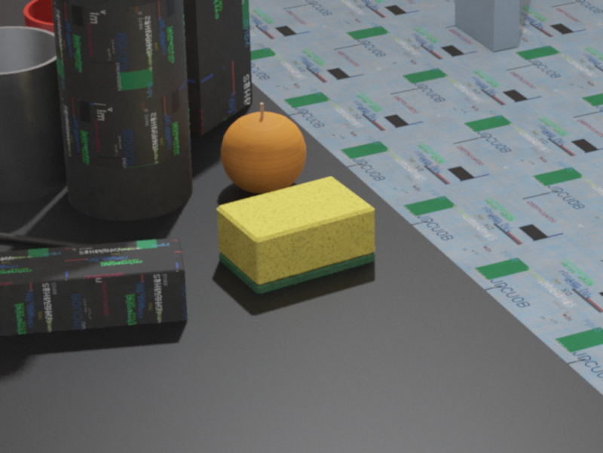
**Question:** distance camera the sponge at (295, 234)
I need it in feet.
**Answer:** 4.3 ft

**Question:** Depth to the surface at (71, 194), please. I need it in feet.
**Answer:** 4.7 ft

**Question:** Which object lies further away from the lens, the surface at (179, 150) or the surface at (421, 14)?
**Answer:** The surface at (421, 14)

**Question:** Which lies at a shorter distance from the camera: the surface at (182, 266) or the surface at (387, 54)?
**Answer:** The surface at (182, 266)

**Question:** Report the depth value at the surface at (498, 368). I need it in feet.
**Answer:** 4.1 ft

**Question:** What's the distance from my viewpoint to the surface at (102, 254) (feet)?
**Answer:** 4.3 ft

**Question:** So how far is the surface at (71, 194) from the sponge at (295, 234) (feet)?
**Answer:** 0.7 ft

